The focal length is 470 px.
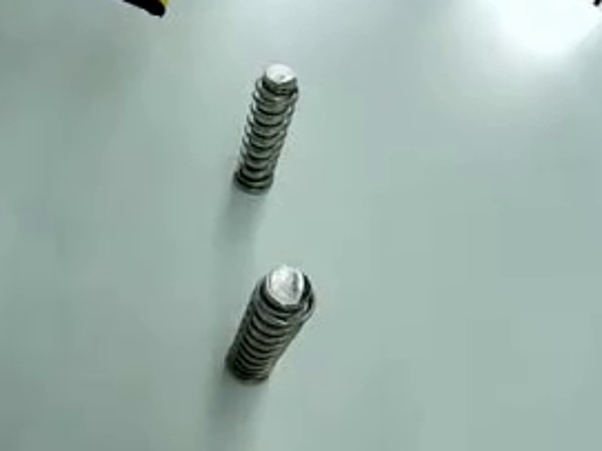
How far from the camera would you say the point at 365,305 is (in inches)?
7.25

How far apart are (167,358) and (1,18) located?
0.25m

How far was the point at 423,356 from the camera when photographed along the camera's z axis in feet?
0.59

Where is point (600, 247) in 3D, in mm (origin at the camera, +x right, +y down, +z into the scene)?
(193, 1, 260)

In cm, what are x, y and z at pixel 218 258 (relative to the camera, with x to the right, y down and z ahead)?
(-3.1, 1.3, 17.8)

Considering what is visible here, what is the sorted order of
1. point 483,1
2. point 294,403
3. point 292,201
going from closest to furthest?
point 294,403
point 292,201
point 483,1

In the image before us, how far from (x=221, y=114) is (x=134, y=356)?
126mm

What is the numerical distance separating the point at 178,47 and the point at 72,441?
0.21 metres

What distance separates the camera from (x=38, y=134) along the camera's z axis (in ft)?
0.63

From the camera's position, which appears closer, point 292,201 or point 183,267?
point 183,267

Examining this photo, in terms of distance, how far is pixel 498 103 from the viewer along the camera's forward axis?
12.11 inches

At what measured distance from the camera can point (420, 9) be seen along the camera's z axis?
36.1 cm

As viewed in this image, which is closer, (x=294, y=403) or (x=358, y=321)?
(x=294, y=403)

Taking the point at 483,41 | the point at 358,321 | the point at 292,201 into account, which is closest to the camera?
the point at 358,321

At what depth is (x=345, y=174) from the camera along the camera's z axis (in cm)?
22.1

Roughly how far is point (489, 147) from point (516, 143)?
3.0 centimetres

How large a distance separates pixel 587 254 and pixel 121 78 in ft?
0.91

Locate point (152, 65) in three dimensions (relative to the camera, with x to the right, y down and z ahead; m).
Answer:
(-0.074, -0.089, 0.235)

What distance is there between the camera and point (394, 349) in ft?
0.58

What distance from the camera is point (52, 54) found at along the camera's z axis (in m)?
0.23

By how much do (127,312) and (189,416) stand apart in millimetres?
44

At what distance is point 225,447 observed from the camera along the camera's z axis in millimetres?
139

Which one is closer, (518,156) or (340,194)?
(340,194)
